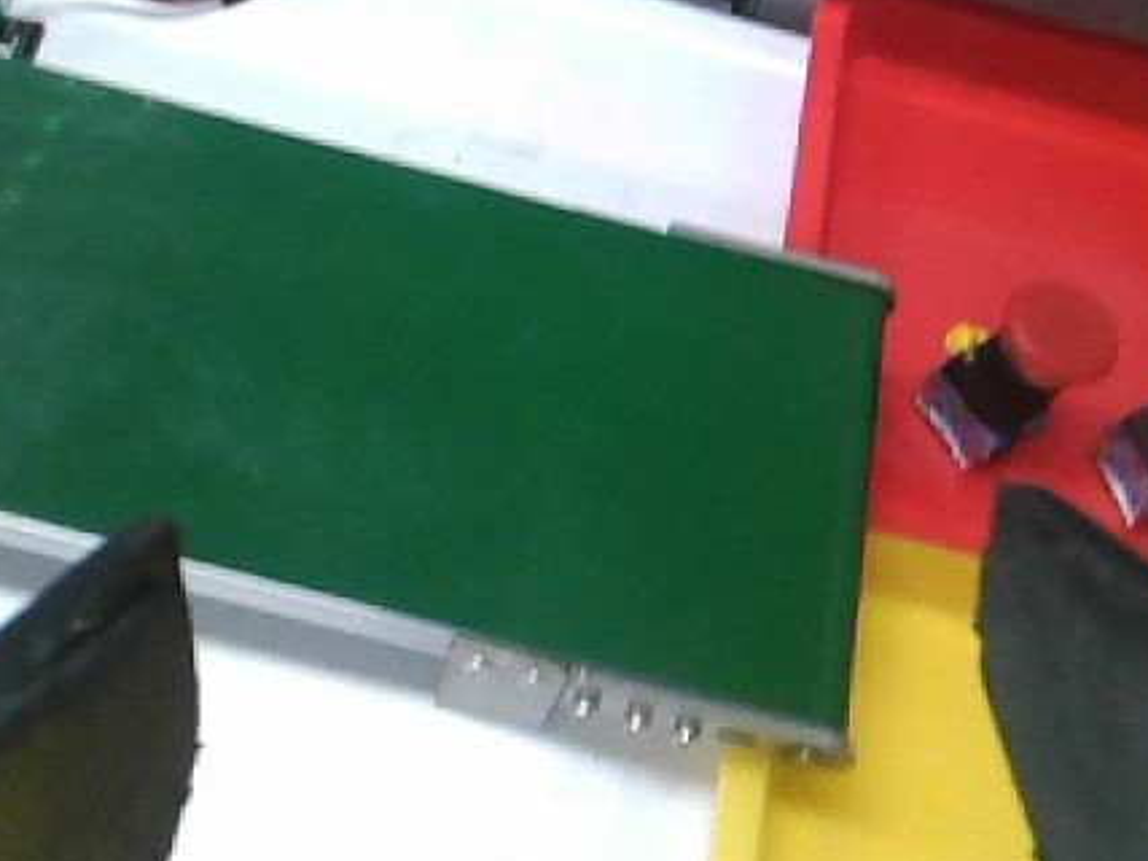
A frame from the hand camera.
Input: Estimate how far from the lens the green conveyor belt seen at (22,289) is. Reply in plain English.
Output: The camera sees the green conveyor belt seen at (22,289) at a depth of 39.2 centimetres.
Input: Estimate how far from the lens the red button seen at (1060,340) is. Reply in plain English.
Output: The camera sees the red button seen at (1060,340) at a depth of 43.0 centimetres.
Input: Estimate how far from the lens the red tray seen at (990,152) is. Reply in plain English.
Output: The camera sees the red tray seen at (990,152) at a depth of 56.9 centimetres.
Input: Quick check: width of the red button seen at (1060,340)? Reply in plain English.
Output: The estimated width of the red button seen at (1060,340) is 3.8 centimetres.
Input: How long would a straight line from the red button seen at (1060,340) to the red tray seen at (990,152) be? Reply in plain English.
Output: The Euclidean distance from the red button seen at (1060,340) to the red tray seen at (990,152) measures 15.7 centimetres.
